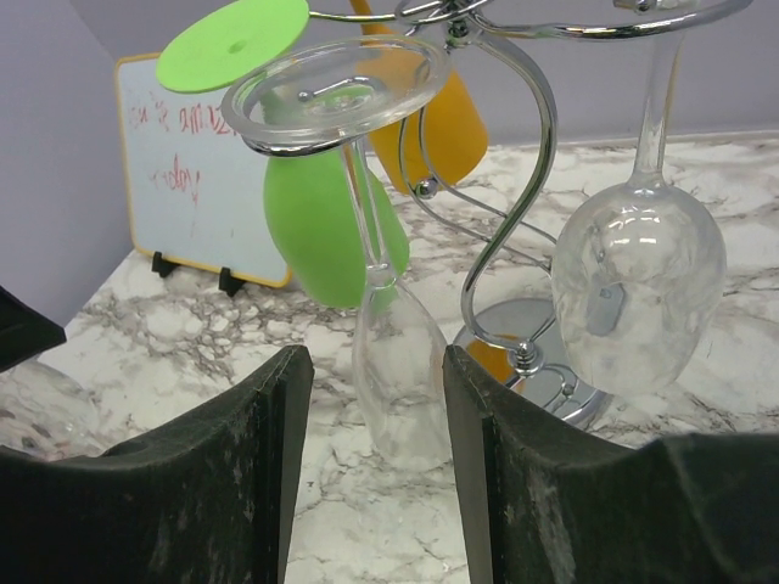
Q1. Should you shift left or right to be lined up with the stem @ (645, 167)?
A1. Right

Q2. find the forward offset of the stem @ (645, 167) from the fingertips along the approach axis
Answer in centimeters.
A2. ~7.3 cm

